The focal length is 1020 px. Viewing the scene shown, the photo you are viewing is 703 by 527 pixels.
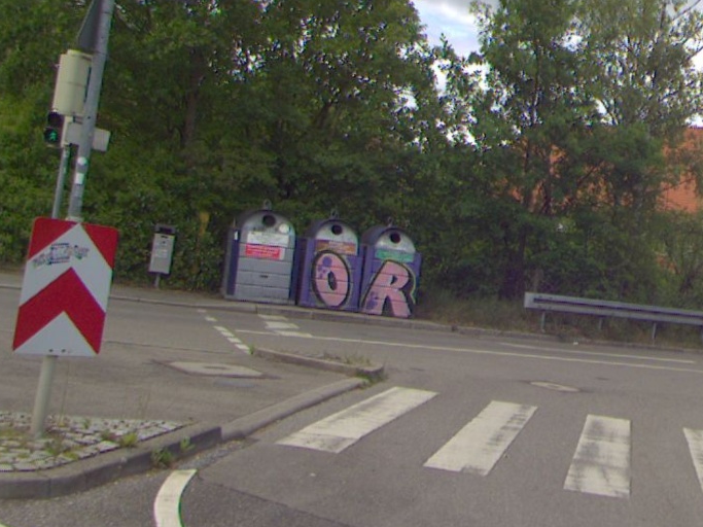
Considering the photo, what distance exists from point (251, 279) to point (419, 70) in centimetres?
526

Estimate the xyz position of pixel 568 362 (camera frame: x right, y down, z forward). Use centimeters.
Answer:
(351, 157, 1635)

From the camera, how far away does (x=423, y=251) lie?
844 inches

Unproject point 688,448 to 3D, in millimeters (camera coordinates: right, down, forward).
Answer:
(3198, 1729, 9366)

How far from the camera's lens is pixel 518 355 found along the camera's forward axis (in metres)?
16.4

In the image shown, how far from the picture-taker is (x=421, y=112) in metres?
23.8

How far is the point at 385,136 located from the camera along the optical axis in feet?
68.2

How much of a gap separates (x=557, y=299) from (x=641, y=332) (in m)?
2.26

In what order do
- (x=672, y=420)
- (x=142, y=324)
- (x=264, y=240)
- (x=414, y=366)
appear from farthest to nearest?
1. (x=264, y=240)
2. (x=142, y=324)
3. (x=414, y=366)
4. (x=672, y=420)

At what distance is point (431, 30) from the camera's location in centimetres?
2139

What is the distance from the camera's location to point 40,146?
66.0ft

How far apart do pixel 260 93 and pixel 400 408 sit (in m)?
15.0

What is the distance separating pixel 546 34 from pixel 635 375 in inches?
309

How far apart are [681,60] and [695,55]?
288 millimetres

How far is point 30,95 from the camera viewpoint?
20.3 metres

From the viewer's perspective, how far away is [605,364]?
1661cm

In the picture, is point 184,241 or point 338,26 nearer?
point 184,241

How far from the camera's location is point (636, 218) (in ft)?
70.7

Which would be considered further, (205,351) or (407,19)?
(407,19)

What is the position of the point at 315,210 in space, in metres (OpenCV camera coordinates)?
(-0.66, -1.06, 21.81)

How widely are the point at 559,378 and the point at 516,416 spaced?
3.86 metres

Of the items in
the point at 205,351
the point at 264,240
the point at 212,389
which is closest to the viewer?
the point at 212,389

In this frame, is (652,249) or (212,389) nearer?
(212,389)
